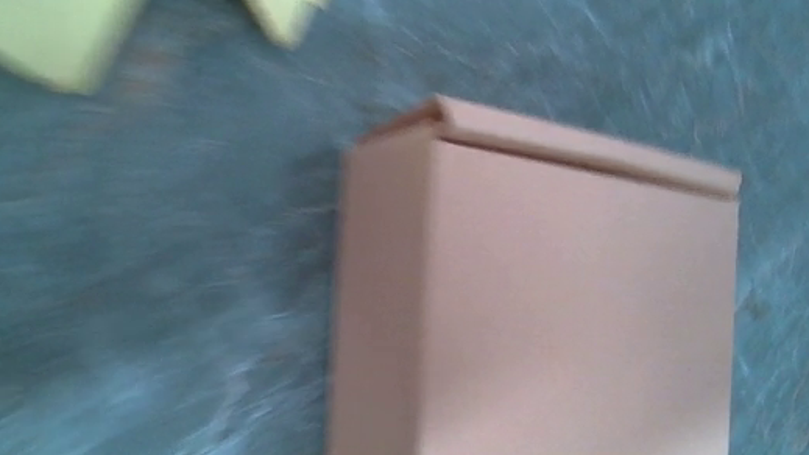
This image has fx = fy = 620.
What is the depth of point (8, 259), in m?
0.125
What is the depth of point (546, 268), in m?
0.135
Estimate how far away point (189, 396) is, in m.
0.142
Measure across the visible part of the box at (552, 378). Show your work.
Physical size ~ 10.8 cm
Opposite edges: (333, 365), (728, 389)
Size in the image = sqrt((728 - 333)**2 + (389 - 365)**2) = 396 px
